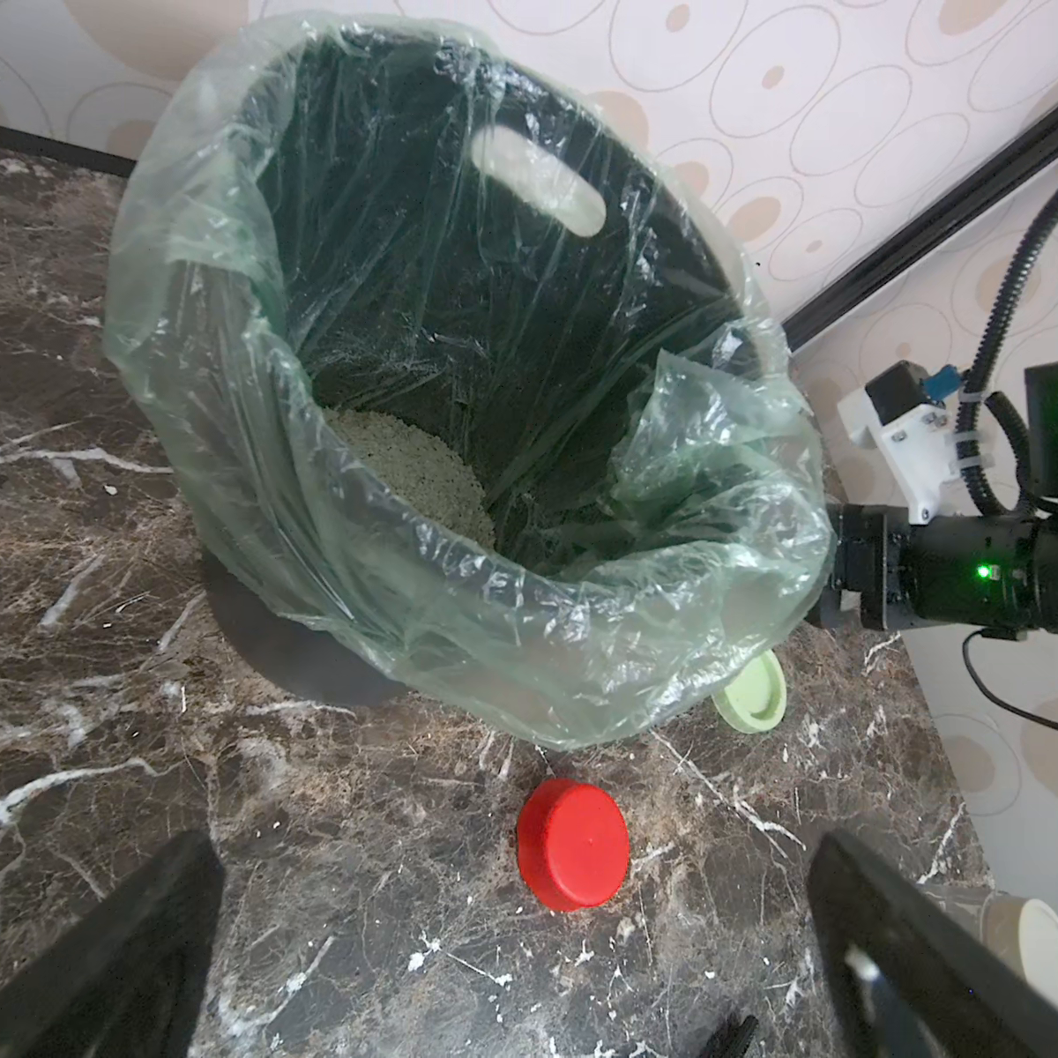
**Question:** gripper aperture needed for the red lid?
**Answer:** 7.2 cm.

